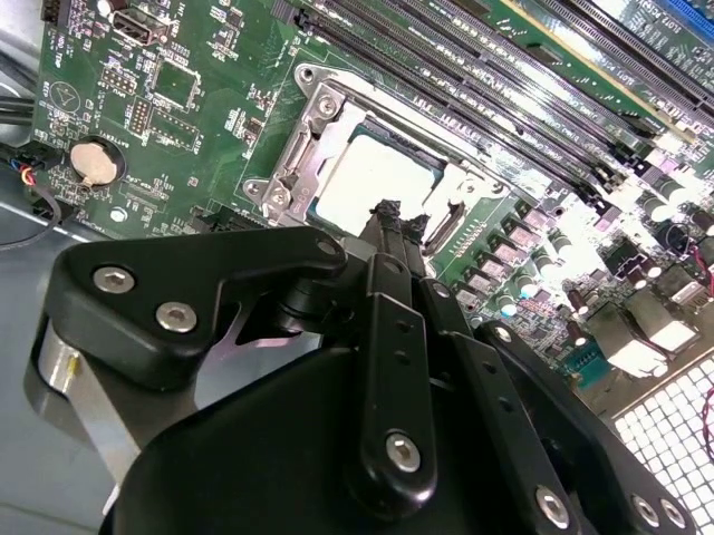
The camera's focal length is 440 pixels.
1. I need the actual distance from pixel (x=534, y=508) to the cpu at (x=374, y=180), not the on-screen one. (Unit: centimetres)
14.6 cm
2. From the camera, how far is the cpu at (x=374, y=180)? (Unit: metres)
0.188 m
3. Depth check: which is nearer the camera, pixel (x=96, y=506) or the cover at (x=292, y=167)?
pixel (x=96, y=506)
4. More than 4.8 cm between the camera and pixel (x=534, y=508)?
yes
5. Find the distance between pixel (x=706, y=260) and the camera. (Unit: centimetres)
19.9 cm
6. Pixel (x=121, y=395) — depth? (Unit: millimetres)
67 mm
